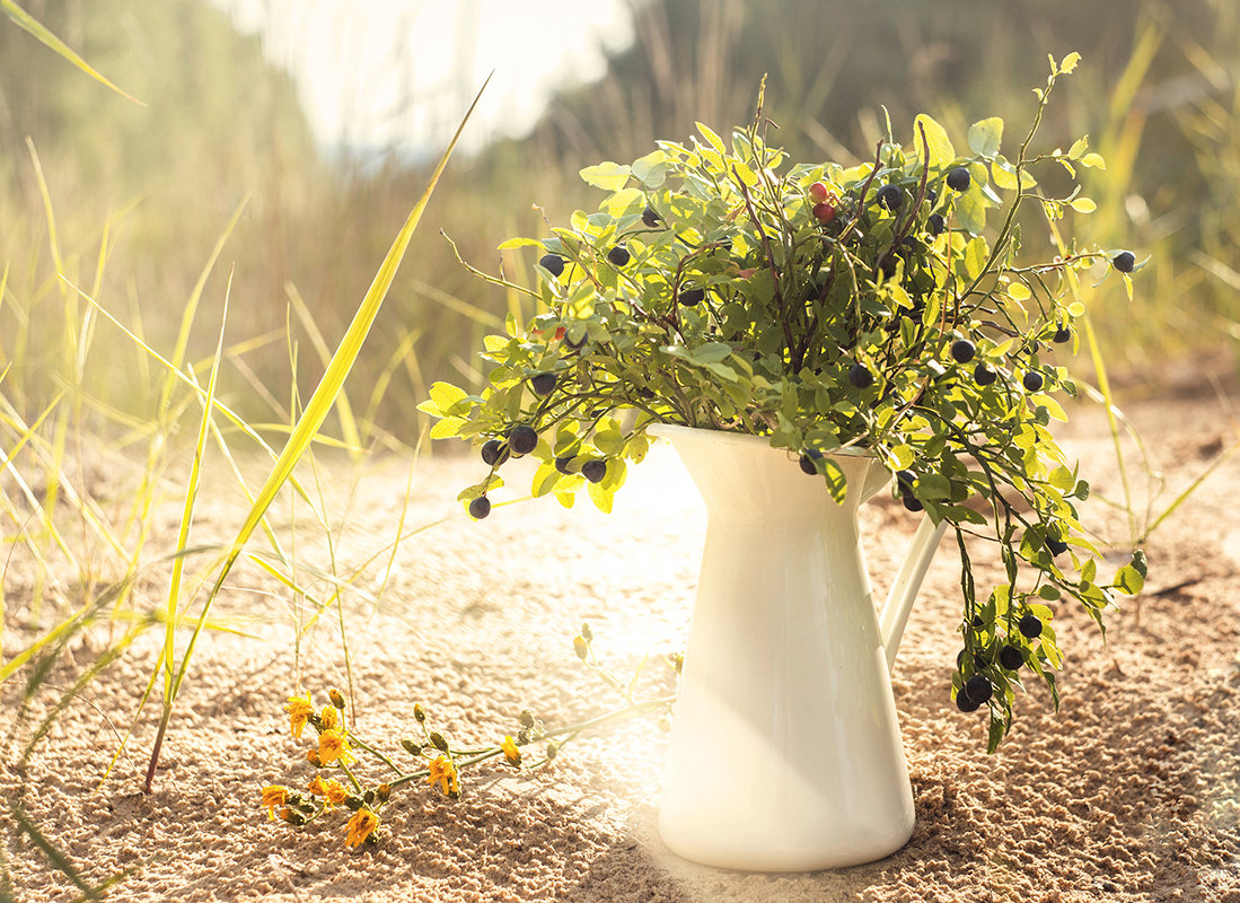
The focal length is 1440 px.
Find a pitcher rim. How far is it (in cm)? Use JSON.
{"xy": [738, 438], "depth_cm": 51.7}
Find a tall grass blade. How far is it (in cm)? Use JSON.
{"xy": [315, 409], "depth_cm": 55.3}
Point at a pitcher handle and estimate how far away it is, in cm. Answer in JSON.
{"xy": [908, 586], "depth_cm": 58.8}
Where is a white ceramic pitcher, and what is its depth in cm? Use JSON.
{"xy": [788, 672], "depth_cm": 53.9}
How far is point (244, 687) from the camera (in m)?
0.732
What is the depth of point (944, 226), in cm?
52.5
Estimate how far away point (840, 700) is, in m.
0.542
